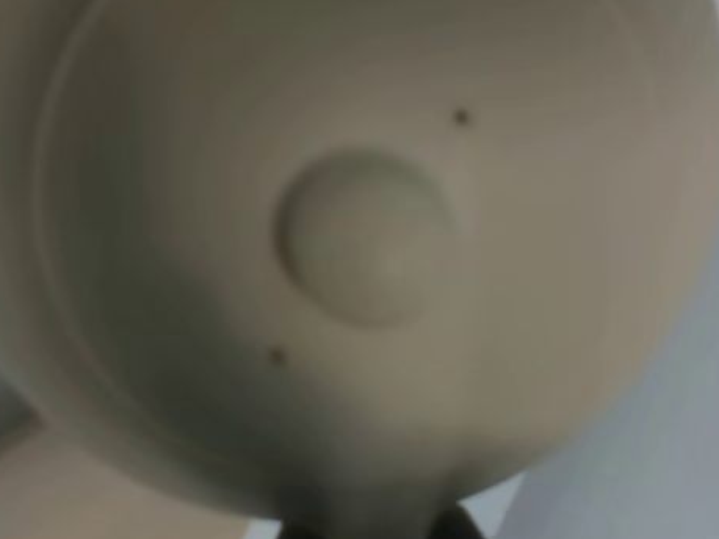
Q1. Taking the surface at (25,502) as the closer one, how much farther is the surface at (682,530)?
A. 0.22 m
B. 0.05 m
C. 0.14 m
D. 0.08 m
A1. A

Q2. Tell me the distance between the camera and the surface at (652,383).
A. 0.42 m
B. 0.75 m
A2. A

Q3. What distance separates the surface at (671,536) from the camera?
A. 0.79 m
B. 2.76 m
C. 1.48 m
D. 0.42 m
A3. D

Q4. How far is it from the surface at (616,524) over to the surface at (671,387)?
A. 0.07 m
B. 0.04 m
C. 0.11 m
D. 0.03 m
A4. A

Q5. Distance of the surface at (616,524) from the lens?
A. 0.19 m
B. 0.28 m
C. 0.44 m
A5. C

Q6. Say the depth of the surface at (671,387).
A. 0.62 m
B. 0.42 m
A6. B

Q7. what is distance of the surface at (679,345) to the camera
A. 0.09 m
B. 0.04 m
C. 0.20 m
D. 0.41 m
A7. D

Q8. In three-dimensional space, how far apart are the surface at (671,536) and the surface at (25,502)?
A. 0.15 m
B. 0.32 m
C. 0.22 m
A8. B

